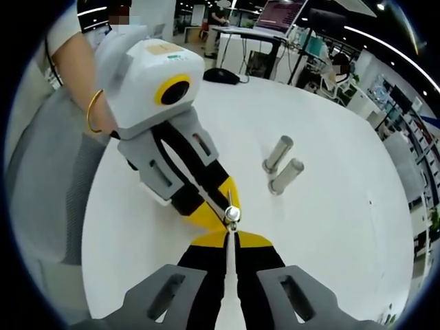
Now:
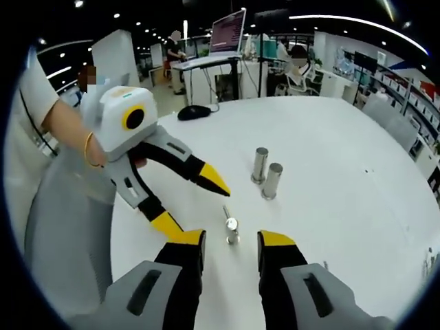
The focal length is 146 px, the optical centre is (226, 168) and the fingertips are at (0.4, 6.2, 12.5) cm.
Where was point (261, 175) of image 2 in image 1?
[275, 165]
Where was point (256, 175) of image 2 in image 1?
[269, 163]
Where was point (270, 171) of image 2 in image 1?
[289, 166]
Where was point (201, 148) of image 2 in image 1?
[220, 116]
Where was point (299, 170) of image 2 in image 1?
[311, 175]
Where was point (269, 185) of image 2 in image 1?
[280, 180]
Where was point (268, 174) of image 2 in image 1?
[285, 168]
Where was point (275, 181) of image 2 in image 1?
[290, 177]
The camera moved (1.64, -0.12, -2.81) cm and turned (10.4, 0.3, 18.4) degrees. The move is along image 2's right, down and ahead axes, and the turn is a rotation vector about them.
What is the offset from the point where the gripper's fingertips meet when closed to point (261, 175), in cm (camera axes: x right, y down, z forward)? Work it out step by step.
In image 1: (275, 165)
Lens distortion: too large to triangulate
Depth by eye ≈ 24.6 cm
Right of the camera ≈ 6.0 cm
Down from the camera ≈ 1.3 cm
From the fingertips = (right, down, depth) − fingertips = (6.0, 1.3, 24.6) − (0.4, 6.2, 12.5) = (5.6, -4.9, 12.1) cm
Would the fingertips close on that exact spot? no
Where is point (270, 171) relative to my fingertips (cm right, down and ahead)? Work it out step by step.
In image 1: (289, 166)
Lens distortion: too large to triangulate
Depth by eye ≈ 19.1 cm
Right of the camera ≈ 5.9 cm
Down from the camera ≈ 0.5 cm
From the fingertips = (right, down, depth) − fingertips = (5.9, 0.5, 19.1) − (0.4, 6.2, 12.5) = (5.5, -5.7, 6.6) cm
Would the fingertips close on that exact spot? no
